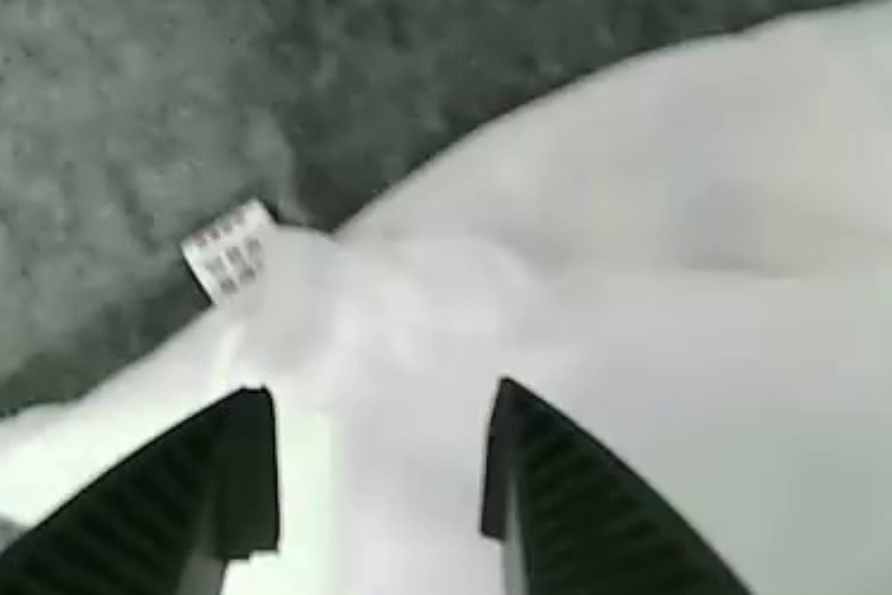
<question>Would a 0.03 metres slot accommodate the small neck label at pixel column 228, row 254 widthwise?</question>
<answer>yes</answer>
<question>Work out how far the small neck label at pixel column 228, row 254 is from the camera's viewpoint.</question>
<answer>About 159 millimetres.</answer>
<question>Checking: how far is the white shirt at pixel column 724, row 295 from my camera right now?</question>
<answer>The camera is 162 millimetres from the white shirt at pixel column 724, row 295.</answer>
